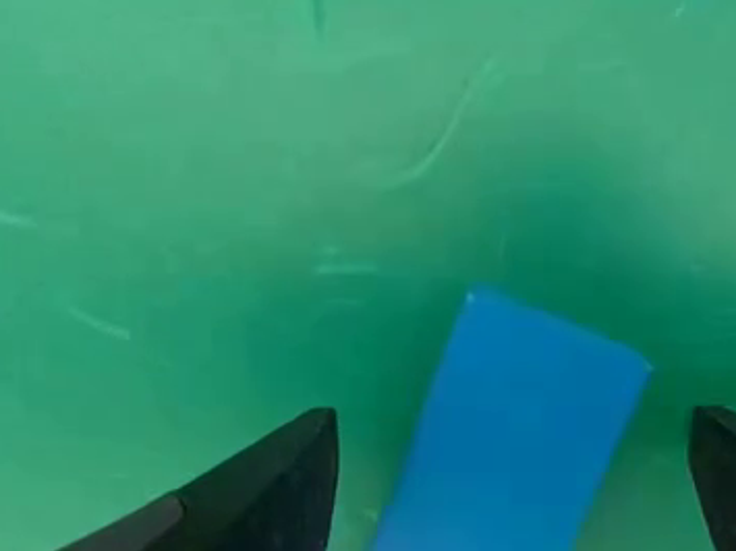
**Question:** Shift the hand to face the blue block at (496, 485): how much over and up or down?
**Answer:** Left: 0.002m; down: 0.007m

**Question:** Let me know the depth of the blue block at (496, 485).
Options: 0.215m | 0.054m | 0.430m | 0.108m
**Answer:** 0.108m

